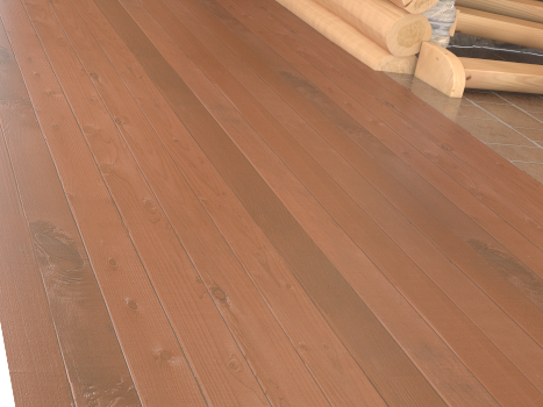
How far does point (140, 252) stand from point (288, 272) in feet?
1.87

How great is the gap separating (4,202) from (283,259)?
1.12 metres

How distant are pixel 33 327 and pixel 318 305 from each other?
1047 mm

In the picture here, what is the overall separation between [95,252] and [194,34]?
3940 mm

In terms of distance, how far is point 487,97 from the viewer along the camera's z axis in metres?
7.45

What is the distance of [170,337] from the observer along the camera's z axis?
3346 mm

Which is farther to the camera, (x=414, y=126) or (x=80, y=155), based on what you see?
(x=414, y=126)

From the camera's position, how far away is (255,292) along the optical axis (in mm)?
3765

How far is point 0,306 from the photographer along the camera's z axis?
131 inches

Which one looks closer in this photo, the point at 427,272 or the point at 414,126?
the point at 427,272

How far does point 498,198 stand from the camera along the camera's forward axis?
5316 mm

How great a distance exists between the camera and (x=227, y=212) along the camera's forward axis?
443 cm

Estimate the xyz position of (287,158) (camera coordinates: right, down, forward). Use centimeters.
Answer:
(8, -23, 526)

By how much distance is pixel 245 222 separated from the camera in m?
4.36

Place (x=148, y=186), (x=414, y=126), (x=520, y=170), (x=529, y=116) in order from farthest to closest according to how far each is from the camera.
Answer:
(x=529, y=116), (x=414, y=126), (x=520, y=170), (x=148, y=186)

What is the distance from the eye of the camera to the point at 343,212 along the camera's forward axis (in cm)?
470

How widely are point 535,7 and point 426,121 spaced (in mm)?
2485

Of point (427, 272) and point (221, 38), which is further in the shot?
point (221, 38)

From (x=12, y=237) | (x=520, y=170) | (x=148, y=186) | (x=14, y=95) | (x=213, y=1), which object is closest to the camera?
(x=12, y=237)

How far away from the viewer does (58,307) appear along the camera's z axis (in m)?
3.39

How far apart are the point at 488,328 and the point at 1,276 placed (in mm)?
1768

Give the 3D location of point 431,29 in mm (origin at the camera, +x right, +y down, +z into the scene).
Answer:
(1183, -1282, 7527)

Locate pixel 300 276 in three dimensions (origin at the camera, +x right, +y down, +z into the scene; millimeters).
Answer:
(112, 278, 3968)
